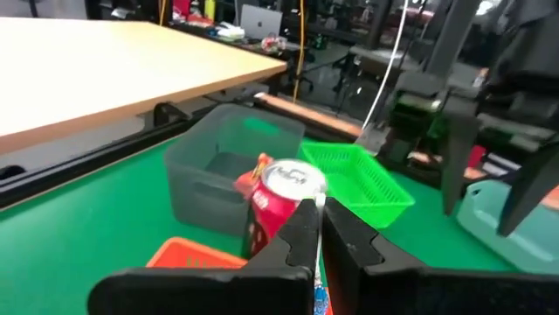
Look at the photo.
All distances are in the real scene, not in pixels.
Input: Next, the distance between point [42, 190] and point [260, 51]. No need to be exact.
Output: around 64 in
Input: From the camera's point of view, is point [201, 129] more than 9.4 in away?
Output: yep
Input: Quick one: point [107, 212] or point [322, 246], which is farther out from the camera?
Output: point [107, 212]
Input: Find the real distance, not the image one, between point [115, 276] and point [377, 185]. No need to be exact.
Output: around 16 in
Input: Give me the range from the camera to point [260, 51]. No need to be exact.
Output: around 70 in
